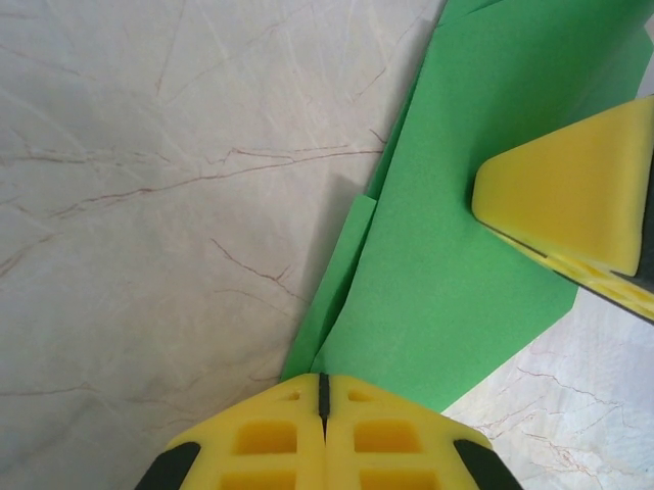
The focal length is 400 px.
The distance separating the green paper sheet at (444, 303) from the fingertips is 4 cm.
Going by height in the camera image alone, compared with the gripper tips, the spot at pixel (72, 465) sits lower.
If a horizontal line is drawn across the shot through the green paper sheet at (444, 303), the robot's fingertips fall below it.
